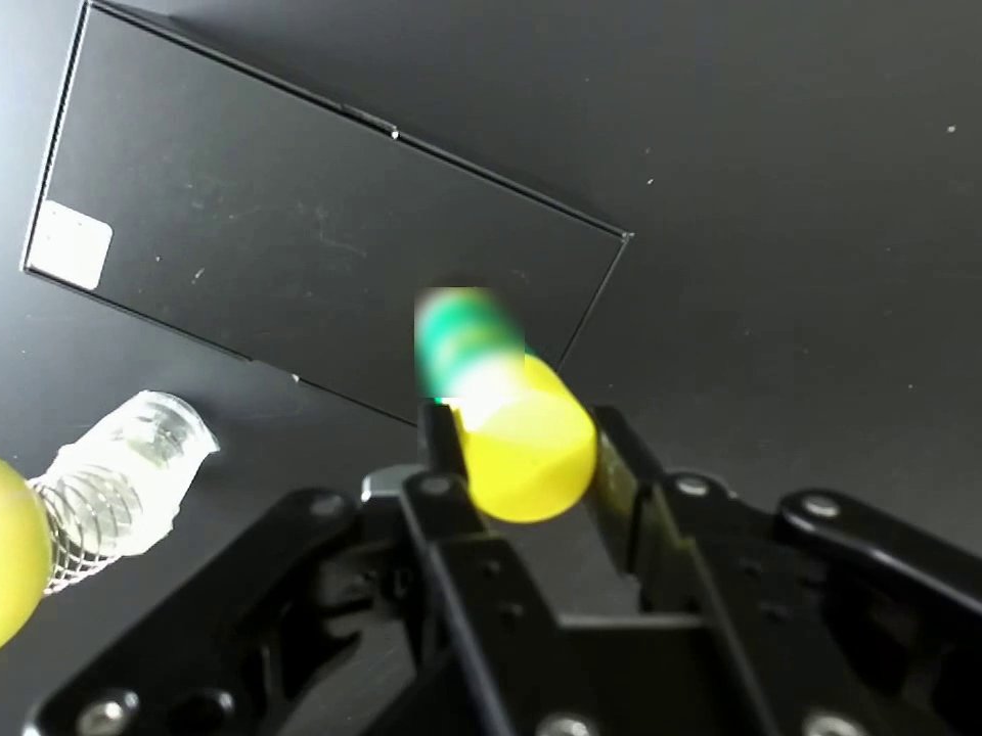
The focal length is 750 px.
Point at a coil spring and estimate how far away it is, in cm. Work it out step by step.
Position in the image: (87, 515)
Edge pixels: (81, 469), (96, 573)
Span in pixels = √((96 − 81)² + (573 − 469)²) = 105 px
Physical span ≈ 4.1 cm
Distance from the camera = focal length × physical span / span in pixels = 750 × 4.1 / 105 = 29.3 cm
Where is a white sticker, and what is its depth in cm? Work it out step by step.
Position in the image: (71, 242)
Edge pixels: (33, 232), (104, 260)
Span in pixels = √((104 − 33)² + (260 − 232)²) = 76 px
Physical span ≈ 2.7 cm
Distance from the camera = focal length × physical span / span in pixels = 750 × 2.7 / 76 = 26.6 cm
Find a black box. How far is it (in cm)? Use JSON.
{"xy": [319, 214], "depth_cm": 26.4}
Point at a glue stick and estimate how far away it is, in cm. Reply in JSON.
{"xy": [506, 414], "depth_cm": 16.0}
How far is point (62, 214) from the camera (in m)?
0.270
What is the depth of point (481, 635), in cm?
8.4
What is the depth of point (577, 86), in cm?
31.5
